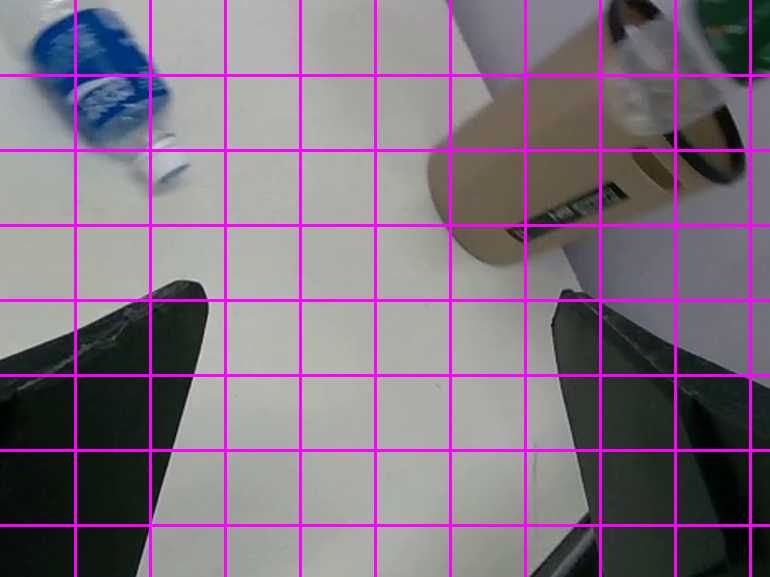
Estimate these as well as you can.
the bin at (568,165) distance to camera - 56.5 centimetres
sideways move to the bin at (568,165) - 14.8 centimetres right
